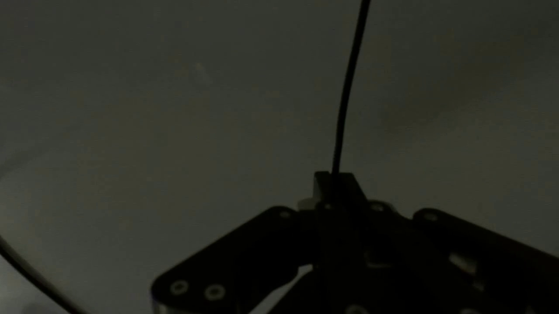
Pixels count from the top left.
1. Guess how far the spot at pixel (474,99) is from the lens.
17.7 centimetres.
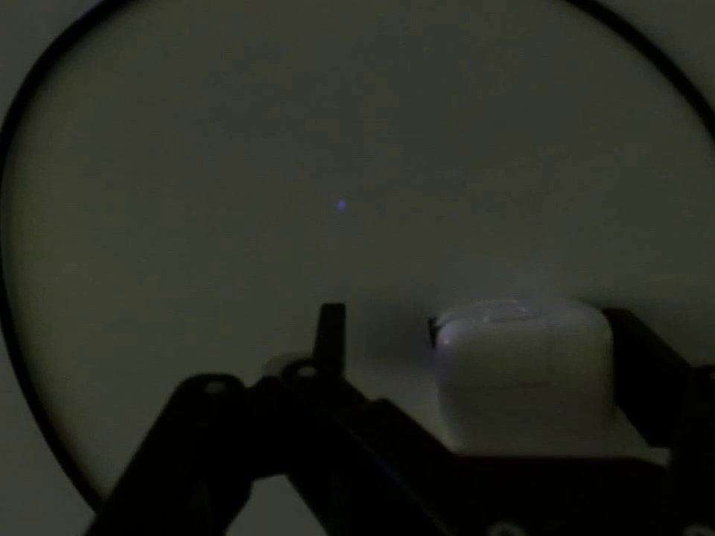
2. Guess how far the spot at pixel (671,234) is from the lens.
15.8 centimetres.
